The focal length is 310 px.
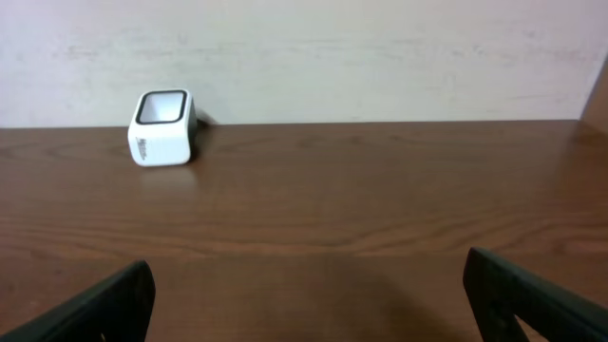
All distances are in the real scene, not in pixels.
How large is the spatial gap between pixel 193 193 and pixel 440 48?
19.17 inches

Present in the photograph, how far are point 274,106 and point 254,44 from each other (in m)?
0.12

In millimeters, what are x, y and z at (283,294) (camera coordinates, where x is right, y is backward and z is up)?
(-16, -283, -114)

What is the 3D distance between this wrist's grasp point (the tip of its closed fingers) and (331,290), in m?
0.21

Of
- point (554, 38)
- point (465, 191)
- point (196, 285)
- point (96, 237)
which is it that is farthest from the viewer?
point (554, 38)

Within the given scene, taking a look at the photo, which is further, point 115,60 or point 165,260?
point 115,60

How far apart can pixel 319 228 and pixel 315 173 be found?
0.12 m

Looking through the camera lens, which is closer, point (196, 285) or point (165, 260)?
point (196, 285)

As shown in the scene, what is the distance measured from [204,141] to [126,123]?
0.645 ft

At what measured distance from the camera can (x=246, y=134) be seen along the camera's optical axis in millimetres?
580

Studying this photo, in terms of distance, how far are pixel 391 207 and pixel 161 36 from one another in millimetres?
483

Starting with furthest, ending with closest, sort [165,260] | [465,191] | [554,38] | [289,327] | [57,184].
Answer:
[554,38]
[57,184]
[465,191]
[165,260]
[289,327]

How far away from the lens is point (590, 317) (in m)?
0.06

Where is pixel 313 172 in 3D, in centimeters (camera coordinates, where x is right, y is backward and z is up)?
(1.9, -46.2, -0.4)

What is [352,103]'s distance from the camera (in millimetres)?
602

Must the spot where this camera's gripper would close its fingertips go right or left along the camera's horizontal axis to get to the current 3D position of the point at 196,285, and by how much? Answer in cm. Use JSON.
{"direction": "left", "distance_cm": 10.0}

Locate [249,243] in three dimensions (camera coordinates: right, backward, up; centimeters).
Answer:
(-5.7, -33.8, -8.1)

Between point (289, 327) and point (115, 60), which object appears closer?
point (289, 327)

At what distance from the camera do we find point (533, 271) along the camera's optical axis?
0.30m

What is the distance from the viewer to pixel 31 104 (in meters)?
0.60

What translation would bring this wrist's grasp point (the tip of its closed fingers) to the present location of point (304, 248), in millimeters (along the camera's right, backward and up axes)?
(4, -236, -50)

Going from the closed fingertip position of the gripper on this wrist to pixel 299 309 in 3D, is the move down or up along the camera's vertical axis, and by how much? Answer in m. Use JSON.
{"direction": "down", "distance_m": 0.087}

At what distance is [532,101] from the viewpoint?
23.64 inches

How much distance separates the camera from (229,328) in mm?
255

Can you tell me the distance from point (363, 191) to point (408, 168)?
95 mm

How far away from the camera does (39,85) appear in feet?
1.92

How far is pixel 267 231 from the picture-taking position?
35.5 centimetres
